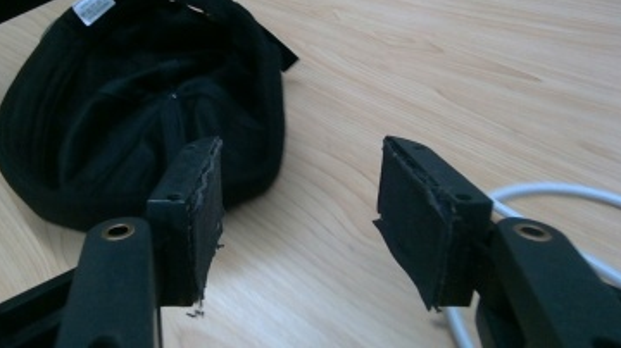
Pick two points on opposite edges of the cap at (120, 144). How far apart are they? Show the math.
Real size ≈ 17.4 cm
Edges: (46, 219), (251, 14)
Size in pixels = √((251 - 46)² + (219 - 14)²) = 290 px
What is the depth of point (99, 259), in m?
0.060
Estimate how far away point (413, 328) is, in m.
0.164
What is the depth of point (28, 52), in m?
0.361
